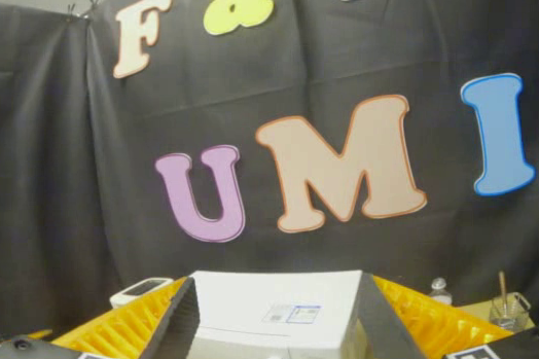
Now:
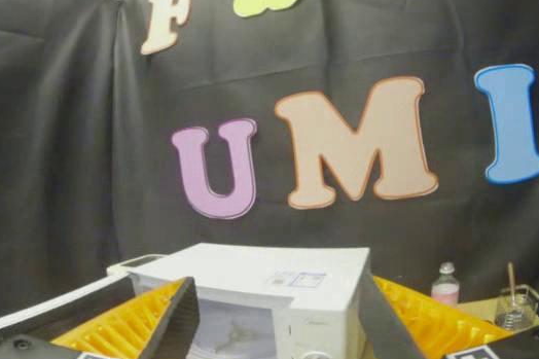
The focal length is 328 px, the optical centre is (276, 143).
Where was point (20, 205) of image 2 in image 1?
[16, 245]
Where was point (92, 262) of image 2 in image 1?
[95, 295]
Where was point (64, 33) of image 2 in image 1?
[33, 63]
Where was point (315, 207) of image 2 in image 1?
[305, 230]
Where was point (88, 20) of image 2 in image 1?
[57, 45]
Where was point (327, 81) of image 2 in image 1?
[308, 102]
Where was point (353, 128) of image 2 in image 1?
[337, 151]
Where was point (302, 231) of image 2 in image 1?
[295, 252]
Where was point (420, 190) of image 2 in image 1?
[408, 208]
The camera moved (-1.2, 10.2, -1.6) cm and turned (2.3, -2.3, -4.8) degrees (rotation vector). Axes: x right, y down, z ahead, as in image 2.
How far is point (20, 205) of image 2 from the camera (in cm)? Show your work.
In image 1: (16, 245)
Lens distortion: too large to triangulate
Estimated depth ≈ 74.7 cm
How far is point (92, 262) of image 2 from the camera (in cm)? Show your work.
In image 1: (95, 295)
Lens distortion: too large to triangulate
Estimated depth ≈ 89.5 cm
